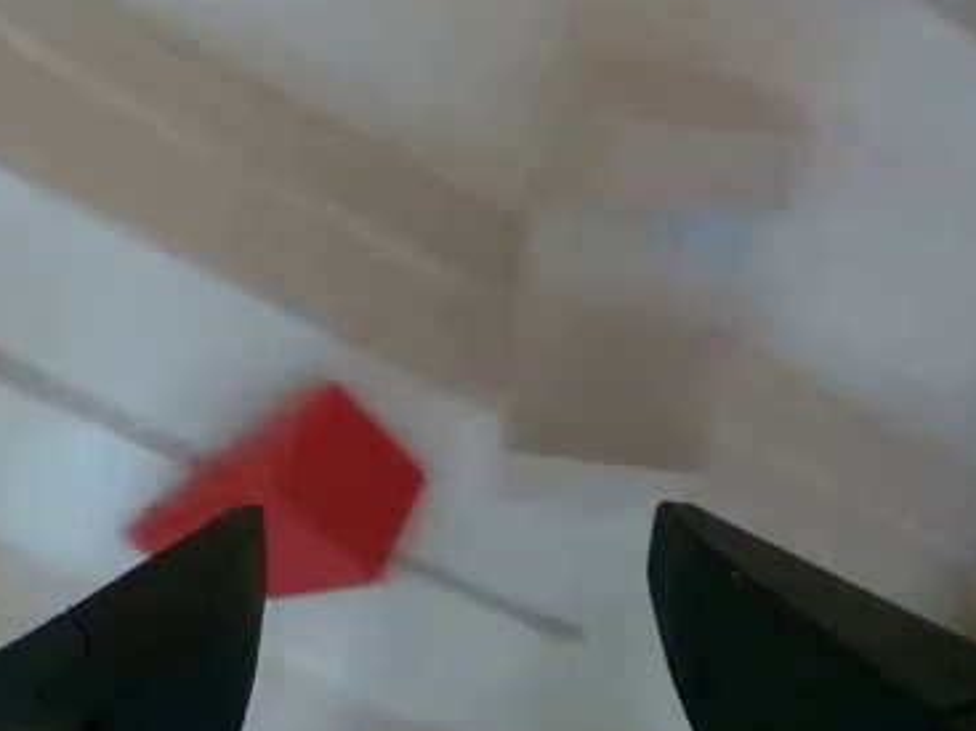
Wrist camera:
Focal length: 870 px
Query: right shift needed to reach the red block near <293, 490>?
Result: nope
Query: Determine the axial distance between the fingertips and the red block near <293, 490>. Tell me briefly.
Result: About 4.5 cm.
